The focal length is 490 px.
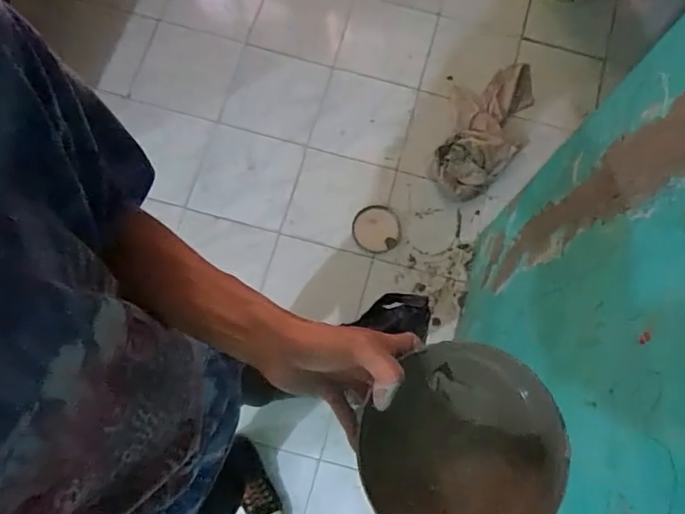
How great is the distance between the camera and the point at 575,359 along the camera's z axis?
567 mm

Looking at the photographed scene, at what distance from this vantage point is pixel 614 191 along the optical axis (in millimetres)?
612

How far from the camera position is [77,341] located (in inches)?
11.68

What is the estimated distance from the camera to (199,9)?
1873 mm

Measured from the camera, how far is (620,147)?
0.621 m

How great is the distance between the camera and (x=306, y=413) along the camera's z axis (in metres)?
1.354

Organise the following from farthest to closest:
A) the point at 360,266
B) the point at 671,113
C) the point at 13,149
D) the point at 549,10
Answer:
the point at 549,10
the point at 360,266
the point at 671,113
the point at 13,149

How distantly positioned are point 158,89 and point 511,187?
115.3cm

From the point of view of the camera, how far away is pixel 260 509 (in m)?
1.287

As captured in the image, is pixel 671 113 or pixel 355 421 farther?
pixel 671 113

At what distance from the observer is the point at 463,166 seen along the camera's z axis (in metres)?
1.472

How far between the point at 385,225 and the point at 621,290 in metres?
0.975

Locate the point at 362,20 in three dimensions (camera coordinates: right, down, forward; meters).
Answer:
(0.071, -0.824, 1.691)

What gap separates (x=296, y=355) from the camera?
0.370 meters

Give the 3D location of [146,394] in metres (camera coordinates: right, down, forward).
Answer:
(-0.152, 0.108, 0.397)

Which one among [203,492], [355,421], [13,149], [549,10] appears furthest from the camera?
[549,10]

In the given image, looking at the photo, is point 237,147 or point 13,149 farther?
point 237,147

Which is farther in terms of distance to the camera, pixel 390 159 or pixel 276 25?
pixel 276 25

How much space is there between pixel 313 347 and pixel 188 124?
1.321 metres

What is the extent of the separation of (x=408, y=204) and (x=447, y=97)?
0.378 metres

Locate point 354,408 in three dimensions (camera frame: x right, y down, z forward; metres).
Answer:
(0.011, 0.131, 0.420)

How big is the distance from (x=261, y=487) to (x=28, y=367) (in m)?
1.169

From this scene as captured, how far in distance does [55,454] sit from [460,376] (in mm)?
289
